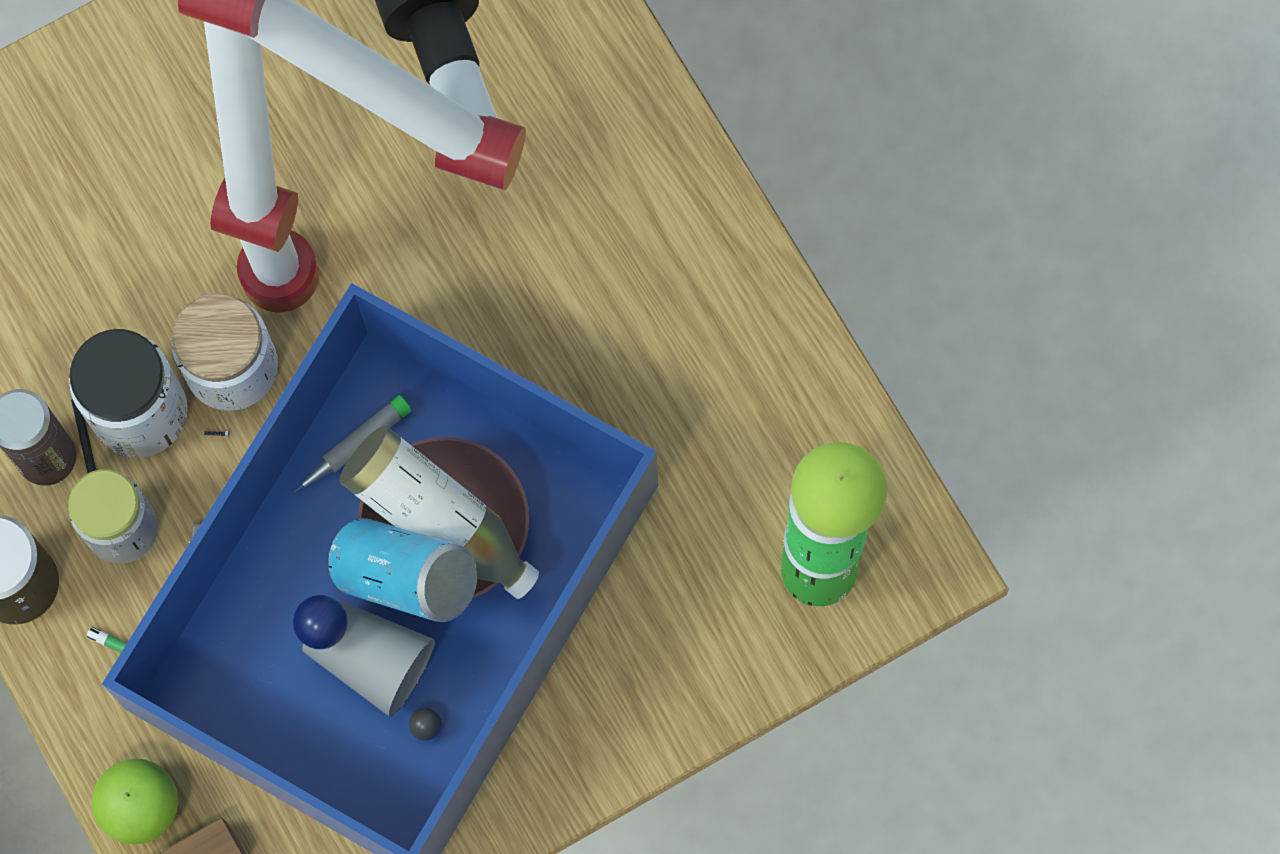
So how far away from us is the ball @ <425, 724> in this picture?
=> 2.89 metres
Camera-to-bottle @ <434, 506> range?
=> 2.83 metres
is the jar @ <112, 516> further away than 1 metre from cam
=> yes
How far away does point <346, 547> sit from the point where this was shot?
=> 2.85 metres
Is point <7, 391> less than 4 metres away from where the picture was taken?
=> yes
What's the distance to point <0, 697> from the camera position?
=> 3.59 metres
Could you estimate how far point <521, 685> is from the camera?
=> 2.82 metres
